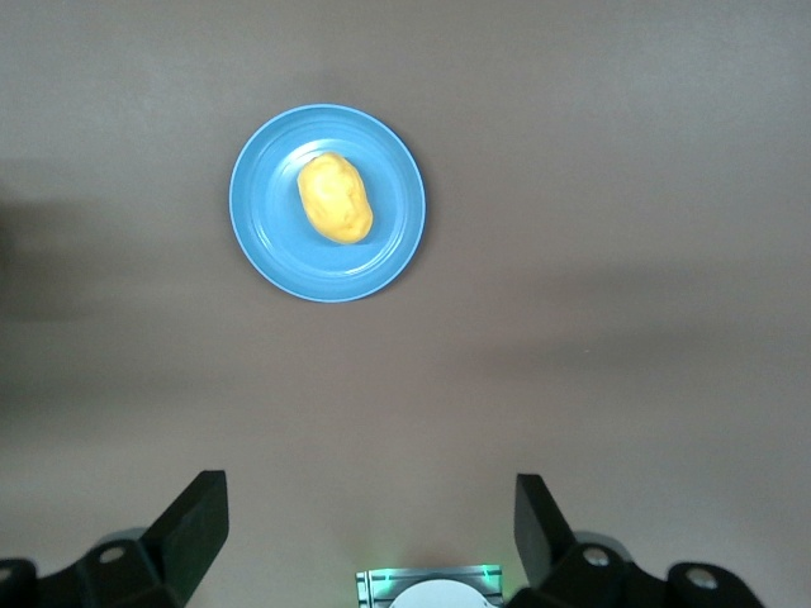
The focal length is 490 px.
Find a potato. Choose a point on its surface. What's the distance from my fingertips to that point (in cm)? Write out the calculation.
Where the fingertips would meet: at (376, 484), depth ~ 16.4 cm
Potato: at (331, 184), depth ~ 46.1 cm
Forward = object depth - fingertip depth = 46.1 - 16.4 = 29.7 cm
Right of the fingertips ~ -6.2 cm
Down from the fingertips ~ -17.4 cm
Distance = sqrt(forward**2 + right**2 + down**2) = sqrt(29.7**2 + (-6.2)**2 + (-17.4)**2) = 35.0 cm
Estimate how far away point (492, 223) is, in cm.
52.6
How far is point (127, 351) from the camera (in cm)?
56.6
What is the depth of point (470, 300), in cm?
54.9
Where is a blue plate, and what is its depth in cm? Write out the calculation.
Location: (317, 269)
Edges: (256, 132), (399, 274)
Size in the image = sqrt((399 - 256)**2 + (274 - 132)**2) = 202 px
Real size ~ 19.9 cm
Distance = focal length * real size / size in the image = 490 * 19.9 / 202 = 48.3 cm
